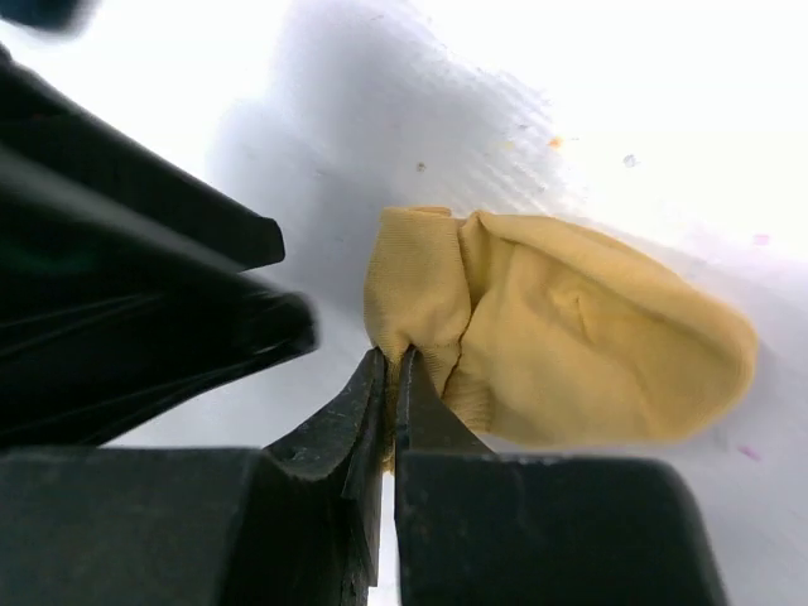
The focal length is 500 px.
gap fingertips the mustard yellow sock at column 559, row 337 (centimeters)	4.8
